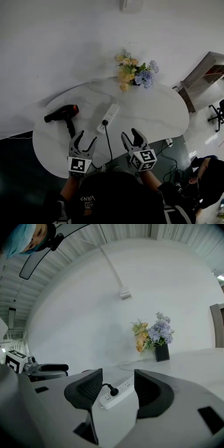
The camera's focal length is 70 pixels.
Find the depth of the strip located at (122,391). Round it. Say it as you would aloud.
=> Twenty-two centimetres
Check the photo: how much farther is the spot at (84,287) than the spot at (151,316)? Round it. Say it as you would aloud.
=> Seventeen centimetres
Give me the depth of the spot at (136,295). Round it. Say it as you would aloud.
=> Fifty centimetres
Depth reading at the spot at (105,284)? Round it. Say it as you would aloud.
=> Fifty-seven centimetres
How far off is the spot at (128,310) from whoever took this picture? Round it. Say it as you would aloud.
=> Fifty-two centimetres
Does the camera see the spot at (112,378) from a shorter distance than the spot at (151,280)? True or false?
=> True
